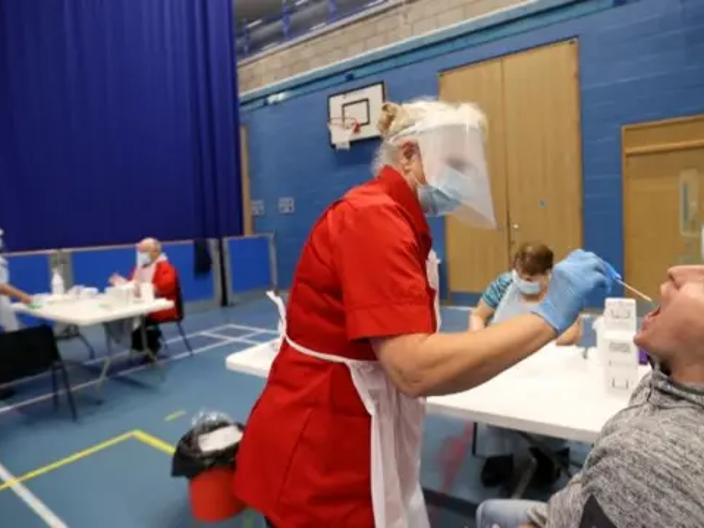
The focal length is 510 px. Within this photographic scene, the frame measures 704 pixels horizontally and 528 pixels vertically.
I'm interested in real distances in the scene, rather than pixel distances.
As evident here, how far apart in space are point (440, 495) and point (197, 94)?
2967 millimetres

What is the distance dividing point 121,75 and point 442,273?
165 inches

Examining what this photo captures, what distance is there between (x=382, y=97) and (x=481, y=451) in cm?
511

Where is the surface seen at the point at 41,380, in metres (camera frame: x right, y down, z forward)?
(-2.52, 0.95, 4.43)

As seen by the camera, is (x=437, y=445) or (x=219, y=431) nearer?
(x=219, y=431)

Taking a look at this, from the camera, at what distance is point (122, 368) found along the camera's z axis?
4.59 m

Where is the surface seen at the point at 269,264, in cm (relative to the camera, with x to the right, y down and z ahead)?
(-126, 1, 805)

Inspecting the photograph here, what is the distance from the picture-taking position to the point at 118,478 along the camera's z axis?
2639 millimetres

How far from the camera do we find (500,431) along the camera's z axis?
2.27 m

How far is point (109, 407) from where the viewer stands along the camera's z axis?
145 inches

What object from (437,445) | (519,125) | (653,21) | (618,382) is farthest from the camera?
(519,125)

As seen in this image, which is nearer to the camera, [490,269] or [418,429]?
[418,429]

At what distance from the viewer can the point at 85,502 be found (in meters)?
2.45

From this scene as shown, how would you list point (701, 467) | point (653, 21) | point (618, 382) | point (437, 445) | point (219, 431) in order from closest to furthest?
point (701, 467), point (618, 382), point (219, 431), point (437, 445), point (653, 21)

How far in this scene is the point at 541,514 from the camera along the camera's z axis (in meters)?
1.03

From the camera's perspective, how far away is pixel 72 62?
3018 mm

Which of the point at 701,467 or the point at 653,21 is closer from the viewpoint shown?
the point at 701,467

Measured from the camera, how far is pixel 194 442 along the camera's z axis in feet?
5.92

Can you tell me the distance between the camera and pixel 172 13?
3423mm

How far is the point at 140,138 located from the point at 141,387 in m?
1.91

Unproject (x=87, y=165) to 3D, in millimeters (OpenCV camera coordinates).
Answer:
(-1508, -568, 3091)

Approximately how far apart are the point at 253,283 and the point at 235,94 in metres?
4.15

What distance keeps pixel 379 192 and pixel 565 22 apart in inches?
200
